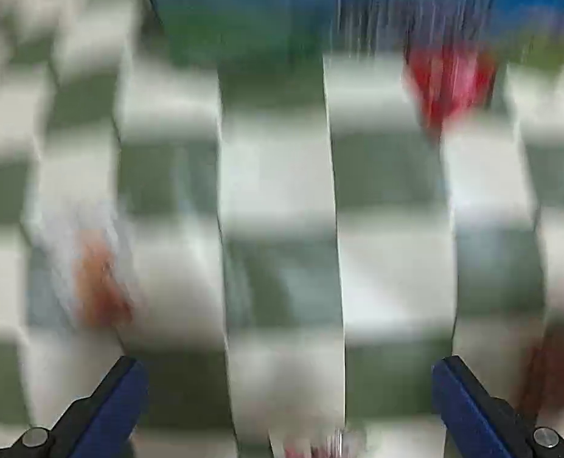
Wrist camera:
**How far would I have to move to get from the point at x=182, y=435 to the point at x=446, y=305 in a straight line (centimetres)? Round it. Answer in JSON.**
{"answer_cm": 19}

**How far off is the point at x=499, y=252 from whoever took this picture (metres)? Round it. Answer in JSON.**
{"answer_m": 0.22}

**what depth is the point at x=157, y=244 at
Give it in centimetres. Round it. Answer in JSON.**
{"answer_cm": 23}

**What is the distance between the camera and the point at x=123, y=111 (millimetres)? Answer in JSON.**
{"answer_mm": 237}

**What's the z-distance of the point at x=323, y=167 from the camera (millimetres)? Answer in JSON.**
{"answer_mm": 231}

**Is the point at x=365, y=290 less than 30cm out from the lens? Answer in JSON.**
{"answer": true}

